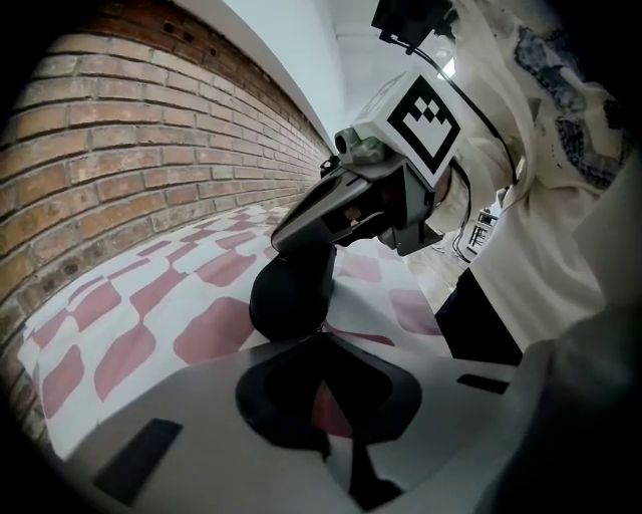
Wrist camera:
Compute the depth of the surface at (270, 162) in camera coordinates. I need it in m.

About 0.762 m.

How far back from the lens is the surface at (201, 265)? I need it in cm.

About 19.7 cm.

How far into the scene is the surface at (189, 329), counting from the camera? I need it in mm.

About 110 mm.

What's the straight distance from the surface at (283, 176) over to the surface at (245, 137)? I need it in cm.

About 44.5 cm.

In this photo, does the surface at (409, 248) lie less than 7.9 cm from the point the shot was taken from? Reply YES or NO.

NO.

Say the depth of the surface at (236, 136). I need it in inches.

About 18.4 in.

